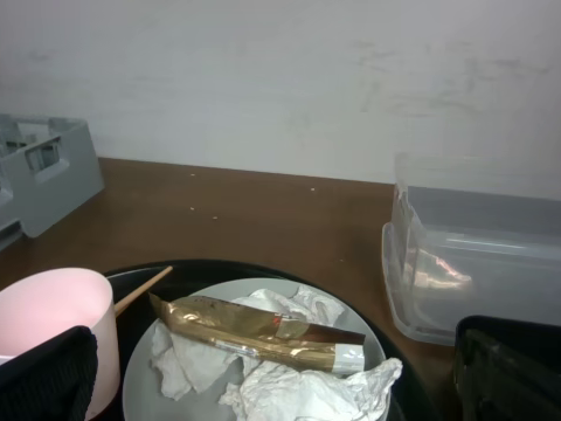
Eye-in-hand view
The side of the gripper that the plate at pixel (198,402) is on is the left.
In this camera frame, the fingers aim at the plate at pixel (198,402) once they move down.
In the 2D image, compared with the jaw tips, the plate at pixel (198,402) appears lower.
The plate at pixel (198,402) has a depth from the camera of 26 cm.
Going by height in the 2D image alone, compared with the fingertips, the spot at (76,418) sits lower.
